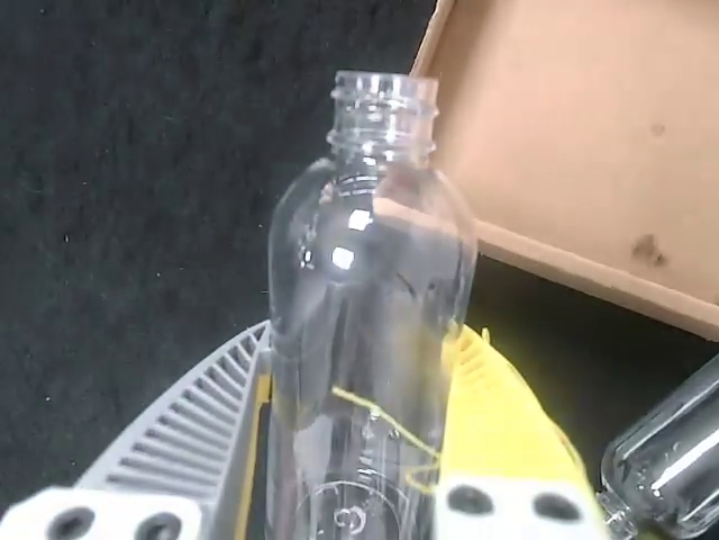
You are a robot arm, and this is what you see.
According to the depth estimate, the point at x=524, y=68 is 22.2 cm from the camera.
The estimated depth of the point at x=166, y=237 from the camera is 23.7 cm.
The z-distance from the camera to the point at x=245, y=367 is 10.9 cm.
